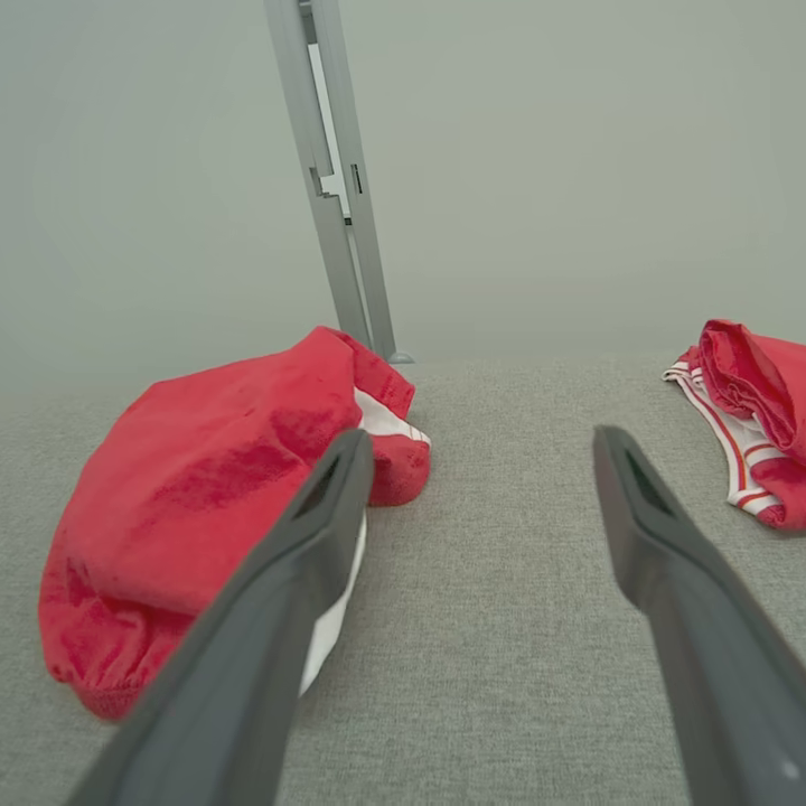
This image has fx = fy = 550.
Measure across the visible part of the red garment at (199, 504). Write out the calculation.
Real size: about 20.8 cm
Opposite edges: (40, 624), (387, 364)
Size in pixels = sqrt((387 - 40)^2 + (624 - 364)^2) = 434 px
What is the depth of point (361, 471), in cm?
9.8
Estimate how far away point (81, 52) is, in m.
0.654
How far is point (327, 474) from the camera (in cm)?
9.5
